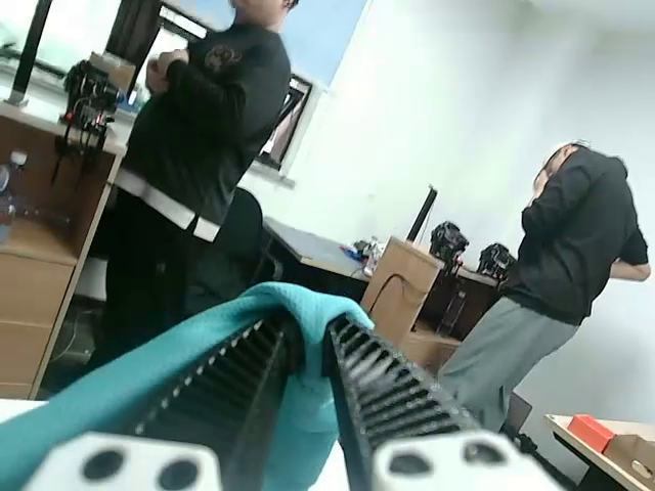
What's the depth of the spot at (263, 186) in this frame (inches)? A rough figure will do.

~106 in

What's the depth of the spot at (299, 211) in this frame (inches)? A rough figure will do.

~112 in

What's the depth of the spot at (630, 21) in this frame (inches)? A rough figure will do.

~105 in

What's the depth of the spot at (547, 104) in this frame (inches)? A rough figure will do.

~118 in

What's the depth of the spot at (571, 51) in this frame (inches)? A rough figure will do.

~115 in

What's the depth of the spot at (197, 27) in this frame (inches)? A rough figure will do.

~85 in

